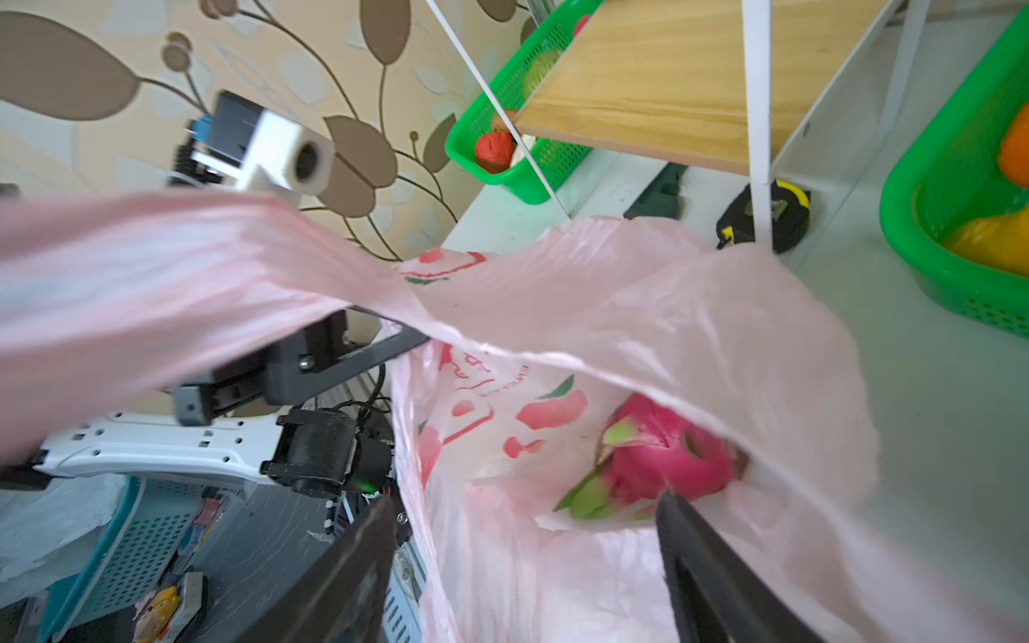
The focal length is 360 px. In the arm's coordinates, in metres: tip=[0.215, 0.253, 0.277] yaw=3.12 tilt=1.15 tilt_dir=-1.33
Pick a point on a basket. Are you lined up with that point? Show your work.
Basket: at (948, 186)
Going straight down, the gripper lands at: (696, 560)
Gap right in the image ≈ 0.241 m
Gap up in the image ≈ 0.209 m
Image right, in the arm's axes = (cos(yaw), sin(yaw)) = (cos(3.12), sin(3.12)) = (-1.000, 0.022)
Image up, in the arm's axes = (-sin(yaw), cos(yaw)) = (-0.022, -1.000)
Move = gap right · image right + gap up · image up = 0.241 · (-1.000, 0.022) + 0.209 · (-0.022, -1.000) = (-0.246, -0.204) m
Target = tip + move = (0.215, 0.253) + (-0.246, -0.204) = (-0.031, 0.049) m
Length of the move = √((-0.246)² + (-0.204)²) = 0.320 m
Lined up (within 0.02 m)? 0.320 ≥ 0.02, so no
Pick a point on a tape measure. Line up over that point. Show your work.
Tape measure: at (791, 202)
Going straight down, the gripper lands at: (696, 560)
Gap right in the image ≈ 0.158 m
Gap up in the image ≈ 0.258 m
Image right, in the arm's axes = (cos(yaw), sin(yaw)) = (cos(3.12), sin(3.12)) = (-1.000, 0.022)
Image up, in the arm's axes = (-sin(yaw), cos(yaw)) = (-0.022, -1.000)
Move = gap right · image right + gap up · image up = 0.158 · (-1.000, 0.022) + 0.258 · (-0.022, -1.000) = (-0.164, -0.255) m
Target = tip + move = (0.215, 0.253) + (-0.164, -0.255) = (0.051, -0.002) m
Length of the move = √((-0.164)² + (-0.255)²) = 0.303 m
Lined up before the move (within 0.02 m)? 0.303 ≥ 0.02, so no
